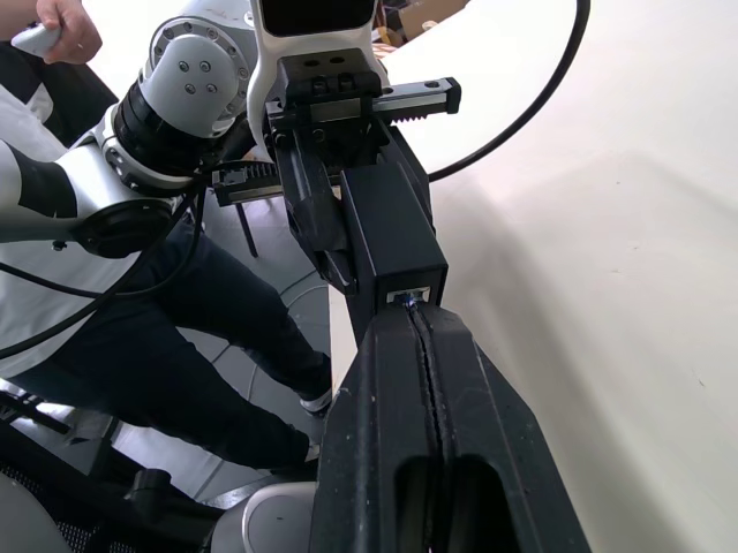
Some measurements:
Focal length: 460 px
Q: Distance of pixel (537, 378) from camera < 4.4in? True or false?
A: False
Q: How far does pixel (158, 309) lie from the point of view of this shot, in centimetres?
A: Around 71.9cm
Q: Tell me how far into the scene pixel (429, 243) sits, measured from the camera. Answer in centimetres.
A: Around 10.9cm
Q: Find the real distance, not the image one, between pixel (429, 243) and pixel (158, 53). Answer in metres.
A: Around 0.194m
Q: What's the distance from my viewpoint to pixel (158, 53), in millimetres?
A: Around 224mm
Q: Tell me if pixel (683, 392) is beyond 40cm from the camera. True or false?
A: False
